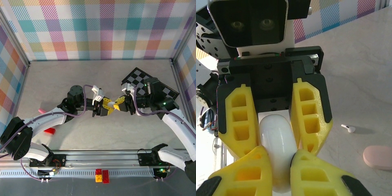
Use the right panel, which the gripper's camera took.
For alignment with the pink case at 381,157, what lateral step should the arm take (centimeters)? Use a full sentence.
The TCP must translate sideways to align with the pink case at 381,157, by 19.1 cm right.

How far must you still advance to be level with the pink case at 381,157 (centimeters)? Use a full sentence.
Along the tool axis, the pink case at 381,157 sits beyond the tool tip by 15.2 cm.

